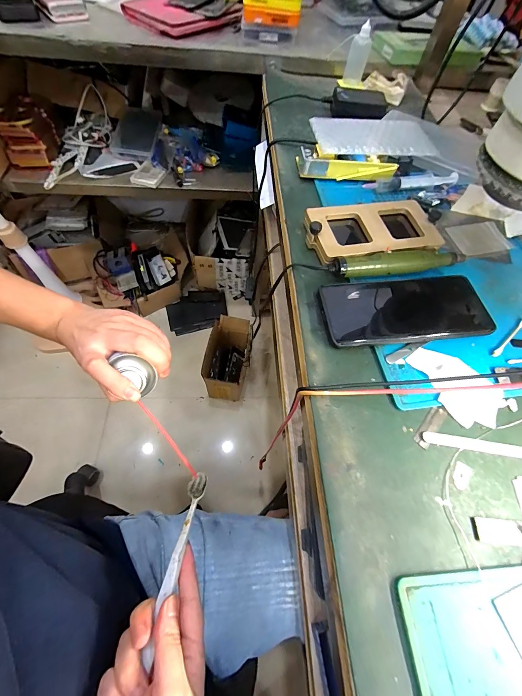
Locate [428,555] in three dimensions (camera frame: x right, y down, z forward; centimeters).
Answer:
(12.2, 15.1, 21.2)

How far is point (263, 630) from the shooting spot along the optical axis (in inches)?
14.92

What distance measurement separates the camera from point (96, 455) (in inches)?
35.08

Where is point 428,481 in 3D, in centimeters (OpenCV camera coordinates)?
(13.6, 10.8, 23.6)

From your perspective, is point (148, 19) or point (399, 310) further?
point (148, 19)

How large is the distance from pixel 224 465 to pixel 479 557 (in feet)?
2.707

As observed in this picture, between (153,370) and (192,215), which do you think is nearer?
(153,370)

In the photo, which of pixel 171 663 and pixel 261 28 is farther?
pixel 261 28

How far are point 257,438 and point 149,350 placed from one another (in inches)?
30.30

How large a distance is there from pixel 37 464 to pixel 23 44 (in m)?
0.962

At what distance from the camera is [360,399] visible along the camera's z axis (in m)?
0.266

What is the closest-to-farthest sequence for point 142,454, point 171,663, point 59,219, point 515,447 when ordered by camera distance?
1. point 171,663
2. point 515,447
3. point 142,454
4. point 59,219

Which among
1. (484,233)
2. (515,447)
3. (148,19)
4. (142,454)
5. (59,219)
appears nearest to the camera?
(515,447)

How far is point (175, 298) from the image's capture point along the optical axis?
47.19 inches

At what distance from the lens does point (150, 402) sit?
100.6 cm

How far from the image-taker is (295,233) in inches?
14.34

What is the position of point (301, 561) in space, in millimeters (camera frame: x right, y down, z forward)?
(45, 239, 325)

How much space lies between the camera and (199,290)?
48.47 inches

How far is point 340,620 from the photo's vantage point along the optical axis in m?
0.193

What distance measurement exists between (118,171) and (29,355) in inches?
28.84

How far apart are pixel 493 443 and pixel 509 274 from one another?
0.721ft

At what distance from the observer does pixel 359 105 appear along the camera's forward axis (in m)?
0.483

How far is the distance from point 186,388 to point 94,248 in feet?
2.174
